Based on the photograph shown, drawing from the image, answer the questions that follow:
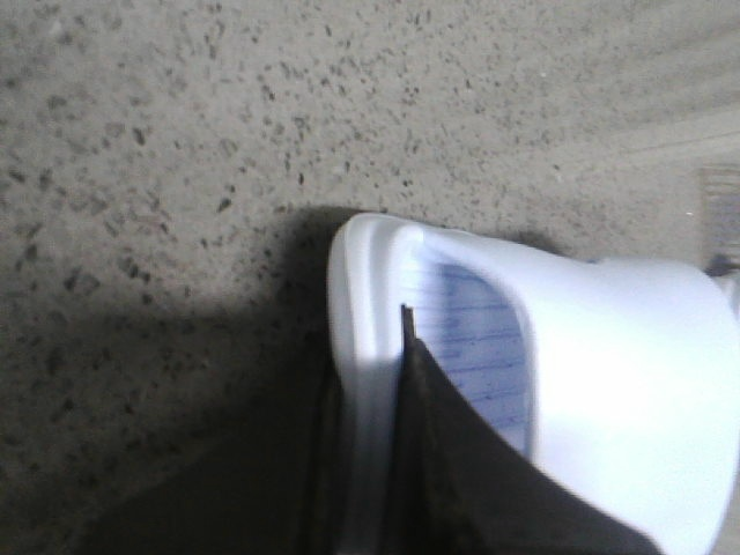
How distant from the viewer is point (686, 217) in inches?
13.19

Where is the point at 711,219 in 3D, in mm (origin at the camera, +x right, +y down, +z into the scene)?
(222, -21, 372)

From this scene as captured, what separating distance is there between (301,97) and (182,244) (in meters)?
0.05

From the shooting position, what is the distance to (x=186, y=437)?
109mm

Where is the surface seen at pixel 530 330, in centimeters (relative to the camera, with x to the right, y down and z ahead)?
(4.0, 2.0, 14.3)

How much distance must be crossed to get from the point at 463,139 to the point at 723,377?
4.22 inches

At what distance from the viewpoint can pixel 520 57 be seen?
0.684 ft

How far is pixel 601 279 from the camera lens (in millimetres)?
168

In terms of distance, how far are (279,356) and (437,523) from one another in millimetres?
67

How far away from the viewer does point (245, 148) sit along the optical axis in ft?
0.40

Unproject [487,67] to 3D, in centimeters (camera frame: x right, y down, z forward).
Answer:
(3.9, -6.2, 19.2)

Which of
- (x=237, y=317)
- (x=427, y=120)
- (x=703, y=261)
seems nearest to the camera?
(x=237, y=317)

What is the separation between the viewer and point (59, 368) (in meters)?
0.10

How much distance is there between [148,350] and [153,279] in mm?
13

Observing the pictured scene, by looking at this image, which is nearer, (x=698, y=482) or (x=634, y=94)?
(x=698, y=482)

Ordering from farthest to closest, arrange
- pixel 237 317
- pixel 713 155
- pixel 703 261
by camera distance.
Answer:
1. pixel 713 155
2. pixel 703 261
3. pixel 237 317

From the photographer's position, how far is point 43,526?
9.2 centimetres

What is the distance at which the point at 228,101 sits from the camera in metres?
0.12

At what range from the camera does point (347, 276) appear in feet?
0.40

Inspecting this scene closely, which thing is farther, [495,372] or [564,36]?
[564,36]

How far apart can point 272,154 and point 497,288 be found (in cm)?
6.7

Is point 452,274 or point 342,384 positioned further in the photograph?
point 452,274

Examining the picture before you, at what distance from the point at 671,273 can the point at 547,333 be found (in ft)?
0.24
